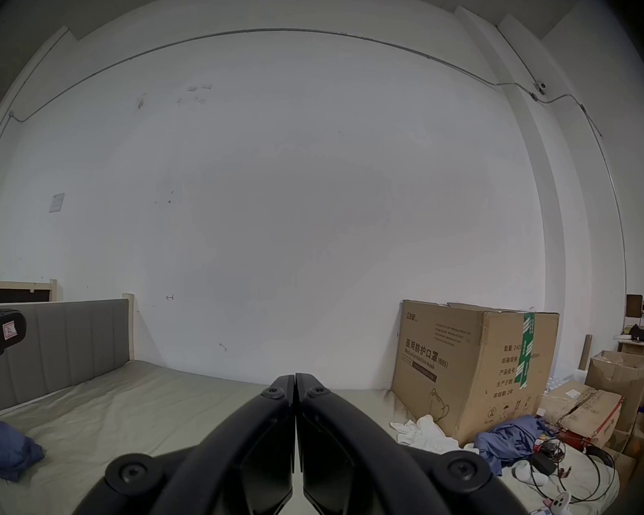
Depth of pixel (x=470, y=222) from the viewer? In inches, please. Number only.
50.0
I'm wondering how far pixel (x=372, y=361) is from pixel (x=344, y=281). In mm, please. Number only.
451
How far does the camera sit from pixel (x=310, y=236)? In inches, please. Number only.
46.0
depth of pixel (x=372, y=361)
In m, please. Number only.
1.123
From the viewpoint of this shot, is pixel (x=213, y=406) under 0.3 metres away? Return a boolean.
False
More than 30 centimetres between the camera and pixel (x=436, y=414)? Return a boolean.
True
